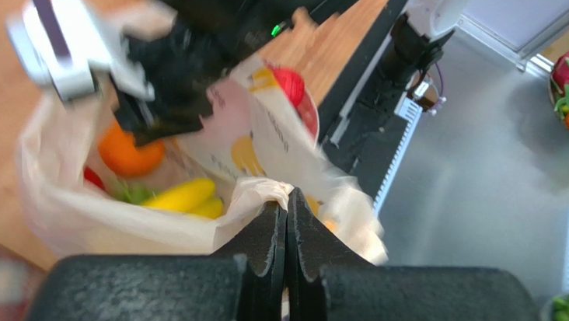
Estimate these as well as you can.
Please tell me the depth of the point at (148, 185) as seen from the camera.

Roughly 45.0 centimeters from the viewpoint.

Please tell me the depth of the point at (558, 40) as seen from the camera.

Roughly 72.3 centimeters from the viewpoint.

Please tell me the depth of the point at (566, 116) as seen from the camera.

Roughly 66.4 centimeters from the viewpoint.

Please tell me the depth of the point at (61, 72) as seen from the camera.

Roughly 19.5 centimeters from the viewpoint.

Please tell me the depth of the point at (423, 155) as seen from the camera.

Roughly 58.0 centimeters from the viewpoint.

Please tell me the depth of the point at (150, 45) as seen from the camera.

Roughly 26.1 centimeters from the viewpoint.

